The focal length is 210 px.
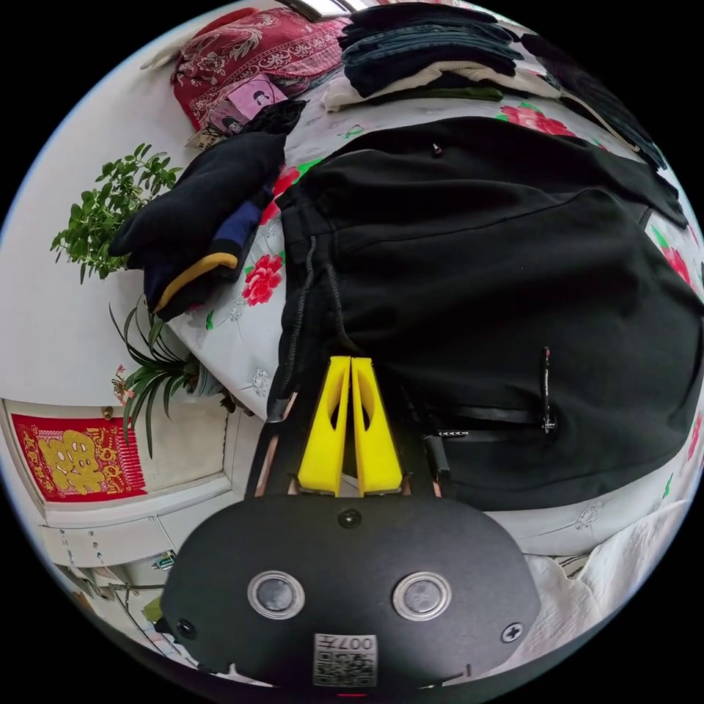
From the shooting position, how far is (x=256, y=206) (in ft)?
0.761

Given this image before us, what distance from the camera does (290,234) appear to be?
196mm

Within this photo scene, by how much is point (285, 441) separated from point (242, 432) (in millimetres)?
1590

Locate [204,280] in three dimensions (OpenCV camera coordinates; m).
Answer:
(-0.207, -0.104, 0.222)

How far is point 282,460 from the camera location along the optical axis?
65mm

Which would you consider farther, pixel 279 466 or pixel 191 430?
pixel 191 430

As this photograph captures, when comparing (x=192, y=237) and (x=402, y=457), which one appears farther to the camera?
(x=192, y=237)

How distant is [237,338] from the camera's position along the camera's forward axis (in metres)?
0.237

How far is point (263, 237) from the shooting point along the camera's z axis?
24.9cm

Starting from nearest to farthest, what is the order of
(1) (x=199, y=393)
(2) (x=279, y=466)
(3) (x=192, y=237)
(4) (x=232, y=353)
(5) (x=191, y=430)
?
(2) (x=279, y=466), (3) (x=192, y=237), (4) (x=232, y=353), (1) (x=199, y=393), (5) (x=191, y=430)

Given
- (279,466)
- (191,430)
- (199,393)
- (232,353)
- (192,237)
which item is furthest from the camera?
(191,430)

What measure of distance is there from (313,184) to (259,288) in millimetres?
141

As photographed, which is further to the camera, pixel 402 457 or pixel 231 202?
pixel 231 202

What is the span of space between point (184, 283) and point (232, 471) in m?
1.771

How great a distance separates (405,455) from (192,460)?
5.992 ft

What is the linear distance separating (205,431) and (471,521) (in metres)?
1.766

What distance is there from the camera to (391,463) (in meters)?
0.067

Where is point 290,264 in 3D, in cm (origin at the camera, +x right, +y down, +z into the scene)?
(-7.2, -10.0, 20.1)

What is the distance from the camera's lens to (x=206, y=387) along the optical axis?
2.622ft

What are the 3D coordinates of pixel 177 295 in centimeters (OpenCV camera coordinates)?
(-26.6, -9.1, 22.8)

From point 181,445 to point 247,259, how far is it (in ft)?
5.043

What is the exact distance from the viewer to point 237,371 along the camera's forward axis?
233mm

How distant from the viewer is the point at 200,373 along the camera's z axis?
752 millimetres
